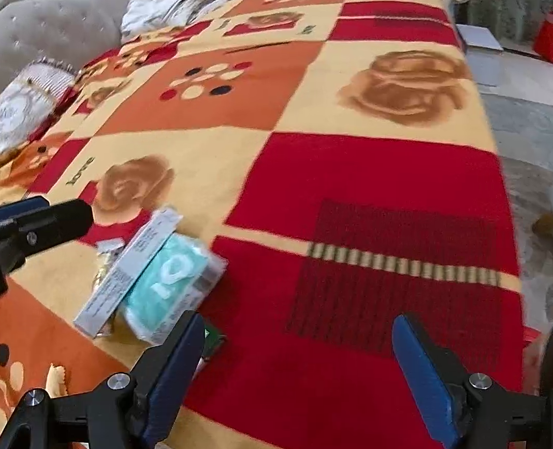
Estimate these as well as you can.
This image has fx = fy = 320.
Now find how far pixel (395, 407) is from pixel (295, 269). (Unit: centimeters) roughly 12 centimeters
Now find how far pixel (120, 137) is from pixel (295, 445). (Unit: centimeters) roughly 44 centimeters
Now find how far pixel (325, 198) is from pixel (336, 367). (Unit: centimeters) roughly 13 centimeters
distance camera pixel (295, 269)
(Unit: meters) That's 0.22 meters.
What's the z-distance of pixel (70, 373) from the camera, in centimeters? 21 centimeters, roughly.
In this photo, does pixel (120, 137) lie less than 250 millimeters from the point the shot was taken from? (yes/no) no
